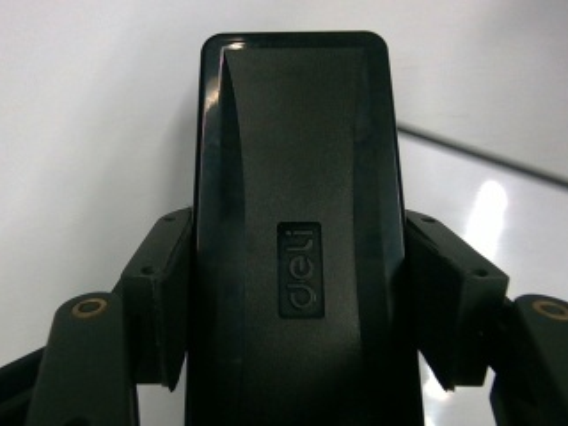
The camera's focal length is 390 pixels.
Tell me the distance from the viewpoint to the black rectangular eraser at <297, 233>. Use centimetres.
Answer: approx. 8.0 cm
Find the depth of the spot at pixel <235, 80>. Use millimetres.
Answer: approx. 88 mm
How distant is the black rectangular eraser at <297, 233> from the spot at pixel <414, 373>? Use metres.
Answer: approx. 0.035 m
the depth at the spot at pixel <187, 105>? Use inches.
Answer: approx. 5.4 in
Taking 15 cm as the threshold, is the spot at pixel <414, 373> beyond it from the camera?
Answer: no
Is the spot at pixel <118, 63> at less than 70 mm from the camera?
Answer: no
